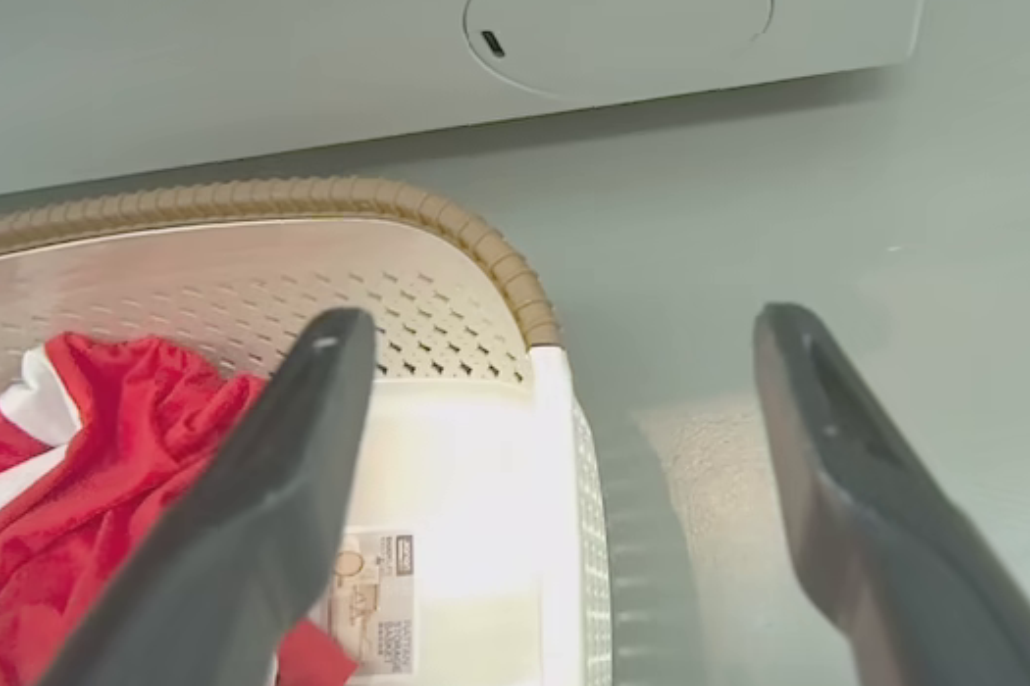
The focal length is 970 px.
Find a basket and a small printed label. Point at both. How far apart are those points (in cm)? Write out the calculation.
Basket: pixel (206, 269), depth: about 32.0 cm
Small printed label: pixel (371, 606), depth: about 37.7 cm
Gap across the image: about 13.5 cm
Depth gap = 37.7 - 32.0 = 5.7 cm
Total distance = sqrt(gap across the image^2 + depth gap^2) = sqrt(13.5^2 + 5.7^2) = 14.7 cm
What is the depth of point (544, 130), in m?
0.439
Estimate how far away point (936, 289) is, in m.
0.375
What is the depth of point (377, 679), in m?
0.367
